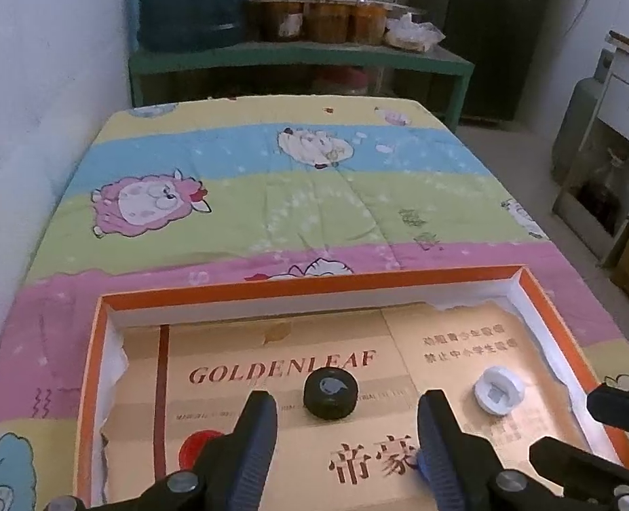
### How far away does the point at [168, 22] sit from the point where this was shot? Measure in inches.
30.5in

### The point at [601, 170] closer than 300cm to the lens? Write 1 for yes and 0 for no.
1

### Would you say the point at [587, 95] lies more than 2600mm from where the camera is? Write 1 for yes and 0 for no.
0

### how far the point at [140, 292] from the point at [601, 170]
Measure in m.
1.558m

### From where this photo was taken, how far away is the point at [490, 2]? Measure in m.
1.592m

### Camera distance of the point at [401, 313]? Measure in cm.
28.2cm

